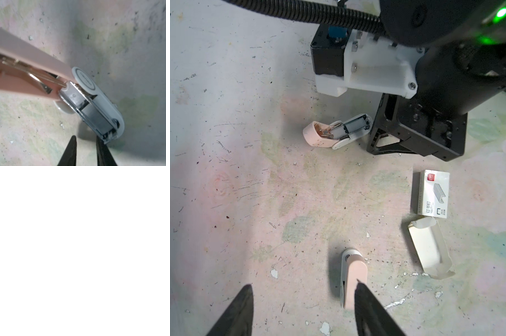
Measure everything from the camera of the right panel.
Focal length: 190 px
[request] Give me the direct distance from the open stapler at (338, 132) to the closed stapler at (353, 270).
[reply] 15.7 cm
[request] What's the depth of the printed white staple carton sleeve at (432, 193) in this frame?
[reply] 26.3 cm
[request] Could you work out the distance between the spot at (310, 235) and the carton tray at (429, 253)?
[reply] 15.2 cm
[request] At what distance from the camera does the closed stapler at (353, 270) appear?
[reply] 22.3 cm
